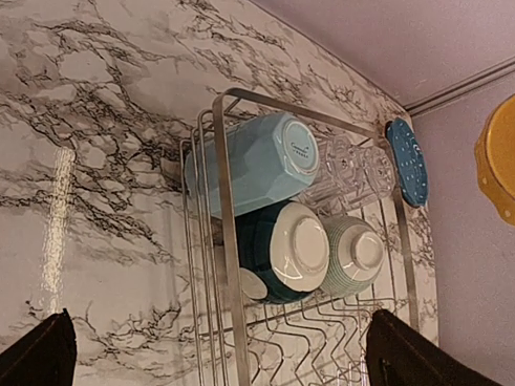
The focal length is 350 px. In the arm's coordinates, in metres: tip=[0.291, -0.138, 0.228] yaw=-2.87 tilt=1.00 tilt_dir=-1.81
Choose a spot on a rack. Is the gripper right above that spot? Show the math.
Rack: pixel (229, 209)
Spot straight below the gripper: (59, 300)
Gap right in the picture ≈ 0.102 m
Gap up in the picture ≈ 0.075 m
Picture right, in the arm's axes = (cos(yaw), sin(yaw)) = (cos(-2.87), sin(-2.87)) = (-0.963, -0.268)
Picture up, in the arm's axes = (-sin(yaw), cos(yaw)) = (0.268, -0.963)
Move = gap right * picture right + gap up * picture up = 0.102 * (-0.963, -0.268) + 0.075 * (0.268, -0.963) = (-0.078, -0.100) m
New position = tip + move = (0.291, -0.138) + (-0.078, -0.100) = (0.213, -0.238) m
Distance to move = sqrt((-0.078)^2 + (-0.100)^2) = 0.127 m
Lined up (within 0.02 m)? 0.127 >= 0.02, so no
